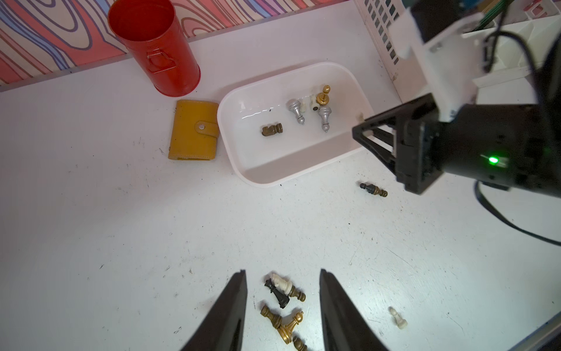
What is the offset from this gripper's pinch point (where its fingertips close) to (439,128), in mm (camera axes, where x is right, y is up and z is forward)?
(137, 86, 75)

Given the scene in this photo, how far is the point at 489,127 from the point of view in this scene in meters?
0.146

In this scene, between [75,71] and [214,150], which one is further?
[75,71]

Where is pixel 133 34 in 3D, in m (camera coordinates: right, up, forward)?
(-0.241, 0.210, 0.319)

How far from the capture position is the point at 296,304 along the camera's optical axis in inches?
11.89

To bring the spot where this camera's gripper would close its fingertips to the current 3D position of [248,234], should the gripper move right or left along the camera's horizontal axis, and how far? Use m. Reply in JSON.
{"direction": "left", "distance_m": 0.055}

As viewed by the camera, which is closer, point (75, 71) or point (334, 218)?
point (334, 218)

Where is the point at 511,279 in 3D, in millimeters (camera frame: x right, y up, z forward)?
(393, -171, 333)

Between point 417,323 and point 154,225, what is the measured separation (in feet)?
1.452

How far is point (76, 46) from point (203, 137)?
0.309 m

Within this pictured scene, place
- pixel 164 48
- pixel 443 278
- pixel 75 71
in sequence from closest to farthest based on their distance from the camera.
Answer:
pixel 164 48 < pixel 443 278 < pixel 75 71

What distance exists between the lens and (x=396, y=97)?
0.415 meters

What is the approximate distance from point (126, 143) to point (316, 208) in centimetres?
35.7

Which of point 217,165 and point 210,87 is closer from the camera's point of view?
point 217,165

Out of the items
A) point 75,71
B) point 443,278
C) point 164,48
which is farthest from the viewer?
point 75,71

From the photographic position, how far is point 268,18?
46.7 centimetres

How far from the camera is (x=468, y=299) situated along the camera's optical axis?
1.049 ft

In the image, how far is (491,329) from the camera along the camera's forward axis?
31.1cm

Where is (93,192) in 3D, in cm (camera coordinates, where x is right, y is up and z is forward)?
(-31.3, -3.2, 32.6)

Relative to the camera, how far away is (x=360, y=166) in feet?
1.209

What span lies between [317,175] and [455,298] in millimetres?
291

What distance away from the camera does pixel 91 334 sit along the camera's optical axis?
0.904 feet

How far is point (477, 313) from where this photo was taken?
12.41 inches

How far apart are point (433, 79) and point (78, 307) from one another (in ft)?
1.649

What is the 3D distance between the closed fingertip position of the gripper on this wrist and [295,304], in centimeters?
25.0

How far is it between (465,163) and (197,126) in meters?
0.360

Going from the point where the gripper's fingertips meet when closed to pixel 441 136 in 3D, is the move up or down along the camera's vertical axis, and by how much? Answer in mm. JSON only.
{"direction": "up", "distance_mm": 80}
